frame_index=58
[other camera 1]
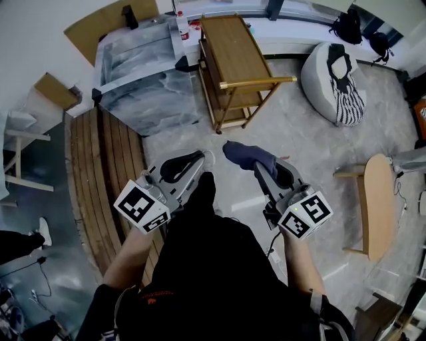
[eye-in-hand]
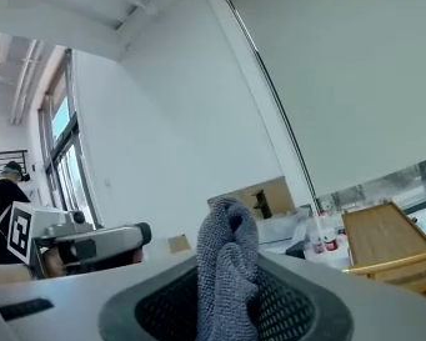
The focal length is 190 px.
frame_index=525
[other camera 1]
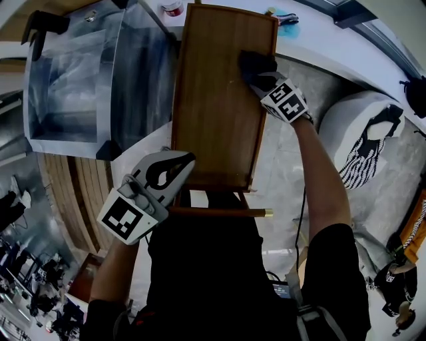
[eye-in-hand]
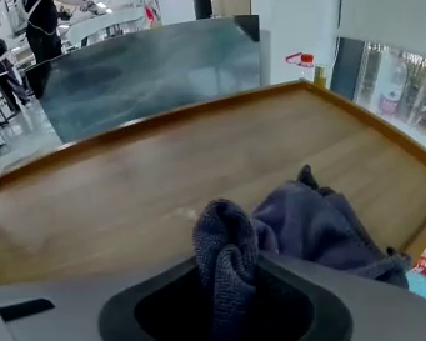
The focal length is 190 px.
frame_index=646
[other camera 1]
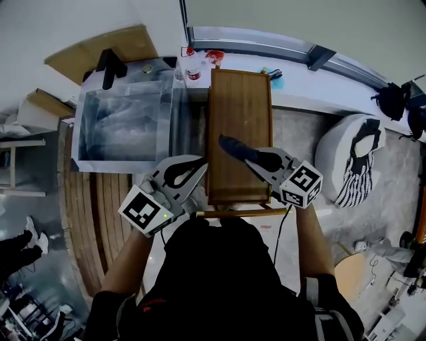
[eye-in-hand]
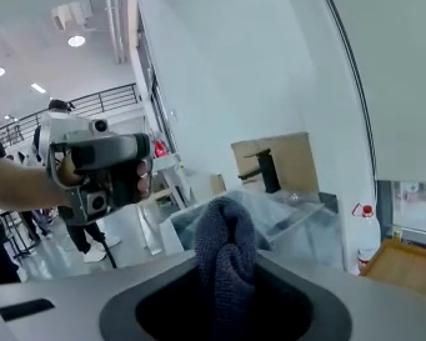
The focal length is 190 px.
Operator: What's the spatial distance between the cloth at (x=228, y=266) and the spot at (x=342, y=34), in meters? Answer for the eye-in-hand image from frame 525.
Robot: Around 0.6 meters
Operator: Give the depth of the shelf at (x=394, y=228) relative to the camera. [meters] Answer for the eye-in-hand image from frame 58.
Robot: Around 0.6 meters
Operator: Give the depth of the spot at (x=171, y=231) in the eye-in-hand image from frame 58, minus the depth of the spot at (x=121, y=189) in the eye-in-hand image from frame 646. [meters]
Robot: 1.5 meters
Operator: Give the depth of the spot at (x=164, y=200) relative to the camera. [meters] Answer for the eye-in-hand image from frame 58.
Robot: Around 1.7 meters
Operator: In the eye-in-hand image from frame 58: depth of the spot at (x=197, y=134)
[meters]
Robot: Around 1.4 meters
